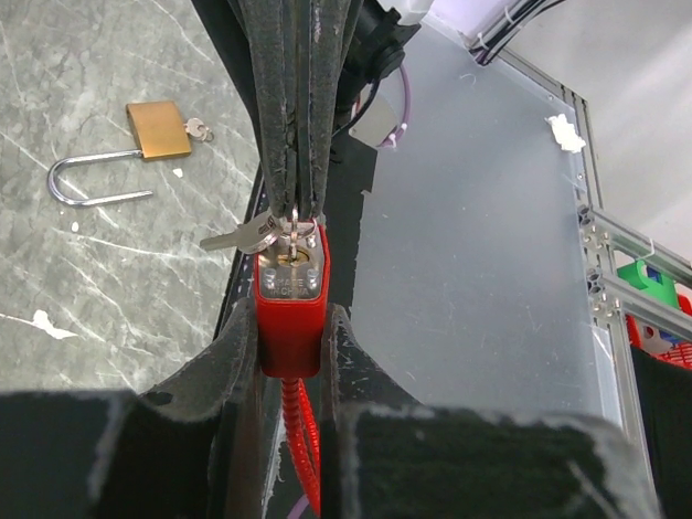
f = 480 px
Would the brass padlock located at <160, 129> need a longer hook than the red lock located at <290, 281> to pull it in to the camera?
Yes.

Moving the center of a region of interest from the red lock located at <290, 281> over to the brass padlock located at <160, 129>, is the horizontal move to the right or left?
Left.

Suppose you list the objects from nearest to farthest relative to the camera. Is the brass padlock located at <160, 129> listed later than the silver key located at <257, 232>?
Yes.

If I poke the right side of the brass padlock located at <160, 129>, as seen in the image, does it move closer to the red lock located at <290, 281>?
No.

